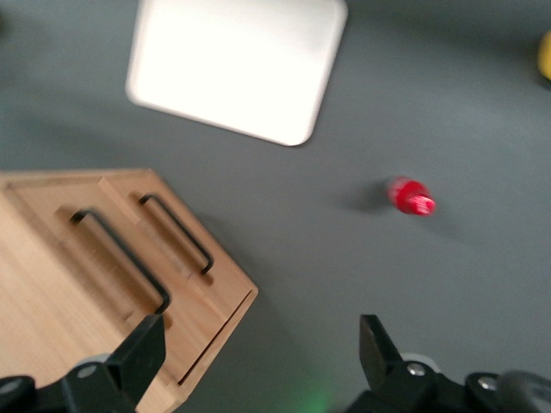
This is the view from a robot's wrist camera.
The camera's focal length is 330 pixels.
whats closer to the camera the spot at 384,40 or the spot at 270,325 Answer: In the comparison between the spot at 384,40 and the spot at 270,325, the closer to the camera is the spot at 384,40.
Tell me the distance from the camera to the spot at 157,265. A rough figure will do. Answer: Along the camera's viewing axis, the spot at 157,265 is 48 centimetres out.
the depth at the spot at 454,319? A rough figure will do. Answer: The spot at 454,319 appears at a camera distance of 62 centimetres.
In this picture, how far from the camera is the spot at 129,100? A rough figure will do. Answer: The scene depth at the spot at 129,100 is 67 centimetres.
Using depth, how far is the spot at 270,325 from the spot at 139,389? A rough figure will do. Answer: Between the spot at 270,325 and the spot at 139,389, the distance is 60 centimetres.
Tell me the distance from the viewpoint to the spot at 139,389. A rough figure will do. Answer: Relative to the camera, the spot at 139,389 sits at a depth of 12 centimetres.
Tell me the distance between the spot at 237,96 and the spot at 129,100. A rough figure will do. Answer: Straight-line distance, the spot at 237,96 to the spot at 129,100: 23 centimetres.
